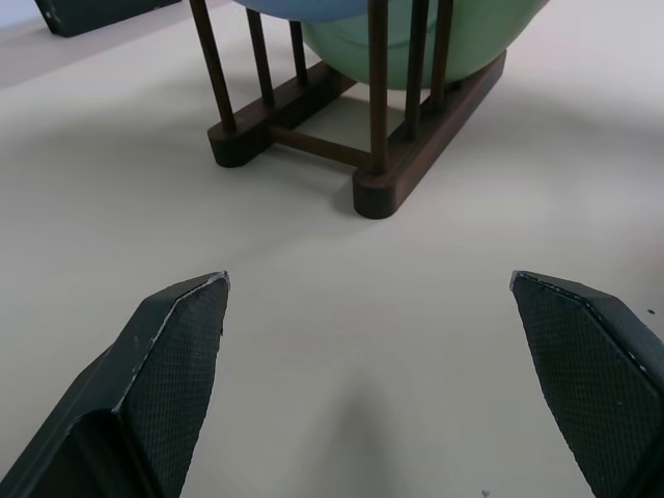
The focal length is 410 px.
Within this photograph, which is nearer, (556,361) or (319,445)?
(556,361)

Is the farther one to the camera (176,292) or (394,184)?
(394,184)

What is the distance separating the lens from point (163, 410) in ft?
0.217

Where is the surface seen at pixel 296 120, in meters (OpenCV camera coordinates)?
(-0.023, -0.087, 0.276)

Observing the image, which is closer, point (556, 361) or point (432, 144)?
point (556, 361)

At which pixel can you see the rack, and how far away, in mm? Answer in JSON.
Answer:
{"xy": [405, 156], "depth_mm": 210}

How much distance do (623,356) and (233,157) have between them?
0.726 feet

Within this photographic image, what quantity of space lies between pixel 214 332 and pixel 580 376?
0.074 meters

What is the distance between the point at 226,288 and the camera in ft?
0.330

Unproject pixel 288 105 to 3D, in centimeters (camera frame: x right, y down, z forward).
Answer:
(-2.7, -9.3, 26.5)

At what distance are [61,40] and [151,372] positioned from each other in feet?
1.819

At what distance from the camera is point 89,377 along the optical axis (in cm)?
6.1

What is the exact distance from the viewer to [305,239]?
7.88 inches

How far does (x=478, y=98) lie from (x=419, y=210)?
118mm

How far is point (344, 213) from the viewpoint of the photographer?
0.698ft

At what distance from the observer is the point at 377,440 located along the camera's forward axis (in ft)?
0.421

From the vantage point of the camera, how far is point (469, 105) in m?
0.261

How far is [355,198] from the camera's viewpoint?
0.205 meters
